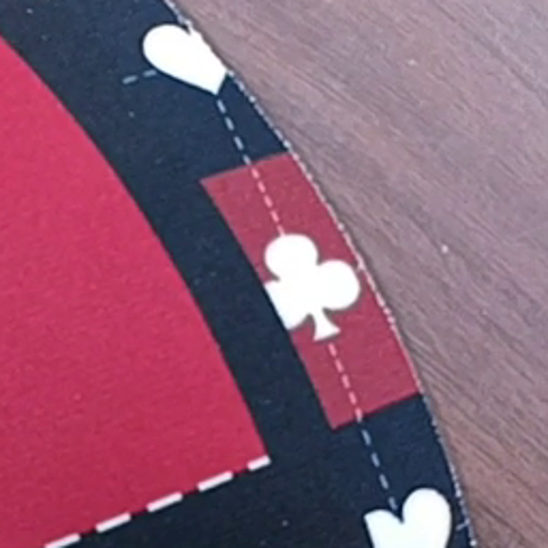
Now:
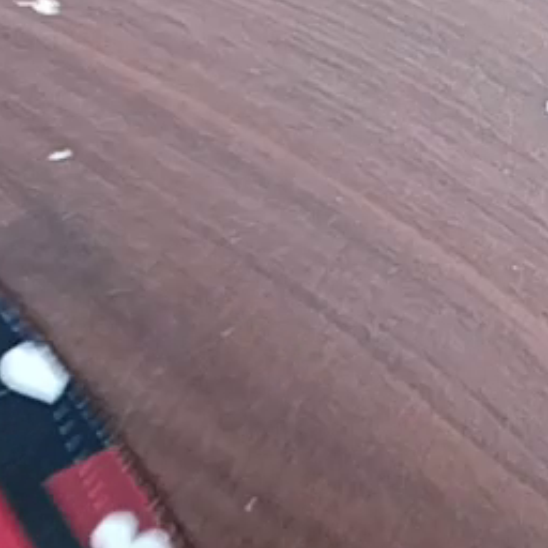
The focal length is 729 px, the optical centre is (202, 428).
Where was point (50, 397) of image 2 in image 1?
[213, 85]
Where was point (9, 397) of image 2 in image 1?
[157, 79]
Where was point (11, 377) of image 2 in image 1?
[161, 58]
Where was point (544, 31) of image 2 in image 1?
out of view
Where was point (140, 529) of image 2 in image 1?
[325, 255]
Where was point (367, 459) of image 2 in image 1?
out of view
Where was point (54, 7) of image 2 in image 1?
out of view
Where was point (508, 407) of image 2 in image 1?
out of view
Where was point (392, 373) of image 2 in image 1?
out of view
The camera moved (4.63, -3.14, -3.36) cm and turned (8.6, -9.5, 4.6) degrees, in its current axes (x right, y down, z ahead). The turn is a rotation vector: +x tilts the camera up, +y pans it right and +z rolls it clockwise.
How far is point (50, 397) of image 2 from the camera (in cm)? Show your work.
Same point in image 1: (213, 85)
Lens distortion: too large to triangulate
Depth ≈ 14.5 cm
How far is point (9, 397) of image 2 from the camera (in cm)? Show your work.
Same point in image 1: (157, 79)
Lens distortion: too large to triangulate
Depth ≈ 14.6 cm
